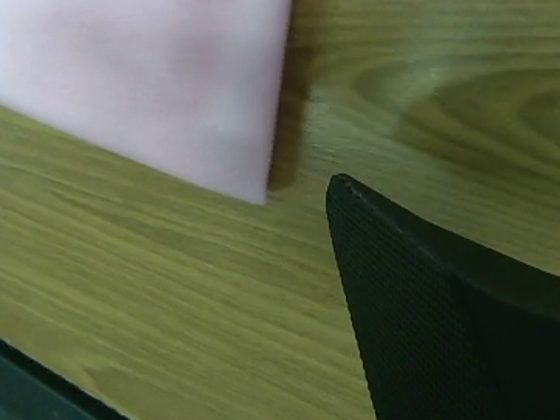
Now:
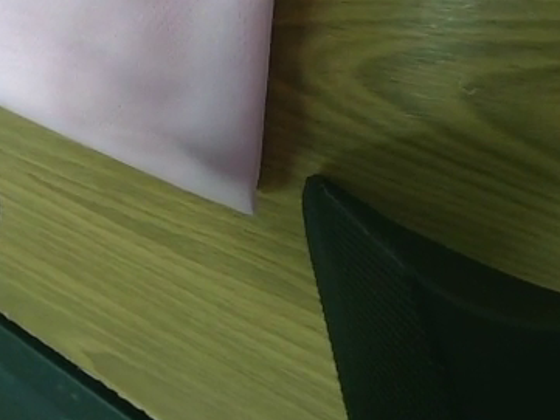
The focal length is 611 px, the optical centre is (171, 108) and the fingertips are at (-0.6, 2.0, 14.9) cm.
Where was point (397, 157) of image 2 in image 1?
[385, 152]
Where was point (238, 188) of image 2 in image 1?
[253, 182]
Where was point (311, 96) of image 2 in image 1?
[313, 104]
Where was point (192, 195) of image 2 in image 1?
[209, 195]
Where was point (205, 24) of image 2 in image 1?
[235, 41]
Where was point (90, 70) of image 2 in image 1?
[131, 84]
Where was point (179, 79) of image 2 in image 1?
[208, 87]
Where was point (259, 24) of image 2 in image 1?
[278, 42]
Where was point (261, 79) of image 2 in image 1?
[276, 87]
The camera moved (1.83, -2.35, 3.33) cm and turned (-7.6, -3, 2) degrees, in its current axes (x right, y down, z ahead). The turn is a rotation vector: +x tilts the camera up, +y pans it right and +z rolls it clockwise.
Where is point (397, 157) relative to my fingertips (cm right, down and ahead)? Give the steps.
Same point in image 1: (385, 152)
Lens distortion: small
Corrected for the turn = (385, 152) rotated by (7.6, 3, -2) degrees = (422, 63)
Disparity in y = 63 - 157 = -94 px
Pixels from centre = 63 - 108 = -45 px
Depth = (focal length × move down - pixels from centre × move ahead) / disparity = (611 × (-2.35) - (-45) × 3.33) / (-94) = (-1435.85 - (-149.85)) / (-94) = -1286 / (-94) = 13.7 cm
Right of the camera = (x - centre x) × depth / focal length = (397 - 171) × 13.7 / 611 = 5.1 cm
Down from the camera = (y - centre y) × depth / focal length = (157 - 108) × 13.7 / 611 = 1.1 cm
Offset = (right, down, depth) - fingertips = (5.1, 1.1, 13.7) - (-0.6, 2.0, 14.9) = (5.7, -0.9, -1.2) cm
If I closed now, would that point be between the fingertips? no
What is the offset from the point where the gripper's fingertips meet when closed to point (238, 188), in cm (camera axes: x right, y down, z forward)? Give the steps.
Same point in image 1: (253, 182)
Lens distortion: small
Corrected for the turn = (253, 182) rotated by (7.6, 3, -2) degrees = (286, 97)
Disparity in y = 97 - 188 = -91 px
Pixels from centre = 97 - 108 = -11 px
Depth = (focal length × move down - pixels from centre × move ahead) / disparity = (611 × (-2.35) - (-11) × 3.33) / (-91) = (-1435.85 - (-36.63)) / (-91) = -1399.22 / (-91) = 15.4 cm
Right of the camera = (x - centre x) × depth / focal length = (238 - 171) × 15.4 / 611 = 1.7 cm
Down from the camera = (y - centre y) × depth / focal length = (188 - 108) × 15.4 / 611 = 2.0 cm
Offset = (right, down, depth) - fingertips = (1.7, 2.0, 15.4) - (-0.6, 2.0, 14.9) = (2.3, 0.0, 0.5) cm
If I closed now, would that point be between the fingertips? maybe
